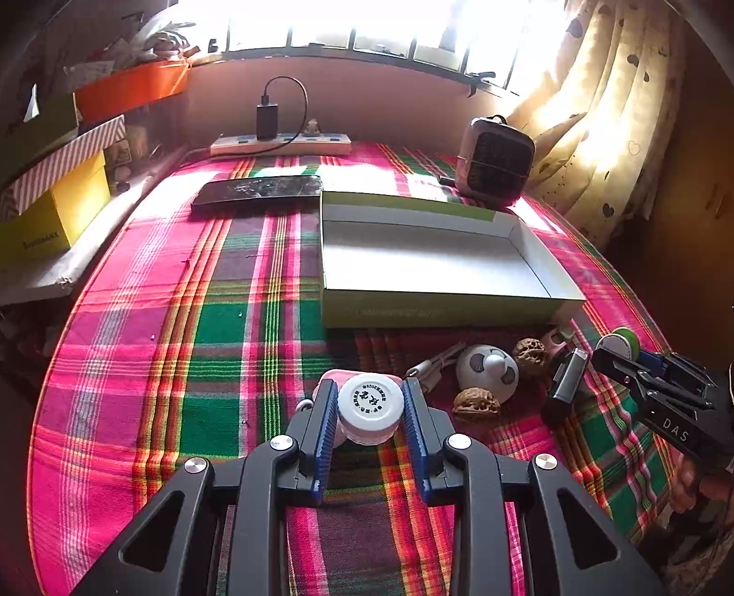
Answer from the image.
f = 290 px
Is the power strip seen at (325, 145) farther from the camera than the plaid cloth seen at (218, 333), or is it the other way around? the power strip
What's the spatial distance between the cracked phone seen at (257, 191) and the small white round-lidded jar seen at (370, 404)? 29cm
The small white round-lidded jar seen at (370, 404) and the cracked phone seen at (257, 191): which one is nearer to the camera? the small white round-lidded jar
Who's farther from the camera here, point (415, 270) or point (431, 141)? point (431, 141)
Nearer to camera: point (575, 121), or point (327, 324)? point (327, 324)
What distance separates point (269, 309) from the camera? 20cm
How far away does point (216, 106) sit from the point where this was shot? 48cm
